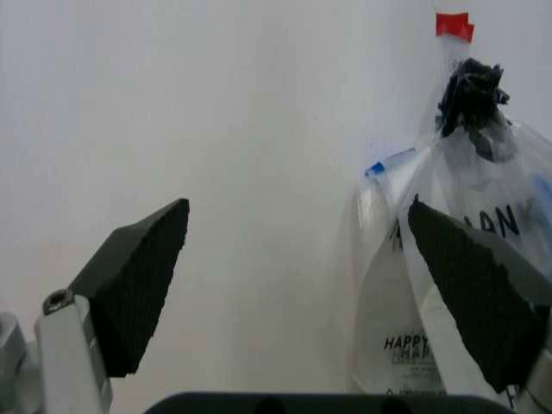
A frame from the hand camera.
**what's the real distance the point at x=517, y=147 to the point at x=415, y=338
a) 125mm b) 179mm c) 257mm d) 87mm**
c) 257mm

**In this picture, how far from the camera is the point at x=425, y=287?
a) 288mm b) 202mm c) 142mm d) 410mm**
d) 410mm

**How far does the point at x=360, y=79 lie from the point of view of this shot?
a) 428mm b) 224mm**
a) 428mm

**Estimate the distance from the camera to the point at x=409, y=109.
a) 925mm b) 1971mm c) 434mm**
c) 434mm

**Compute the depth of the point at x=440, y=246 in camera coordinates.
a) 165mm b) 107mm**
b) 107mm

